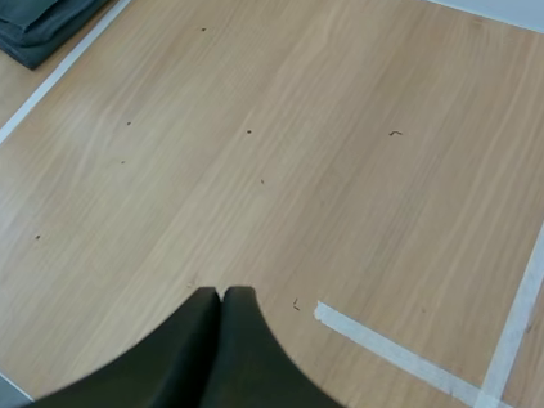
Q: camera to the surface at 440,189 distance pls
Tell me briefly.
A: Somewhere near 367 mm.
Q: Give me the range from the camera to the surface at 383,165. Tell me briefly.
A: That's 383 mm.
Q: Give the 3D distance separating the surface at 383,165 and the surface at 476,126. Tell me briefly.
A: 80 mm
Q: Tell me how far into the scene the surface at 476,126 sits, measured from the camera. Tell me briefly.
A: I'd say 385 mm.
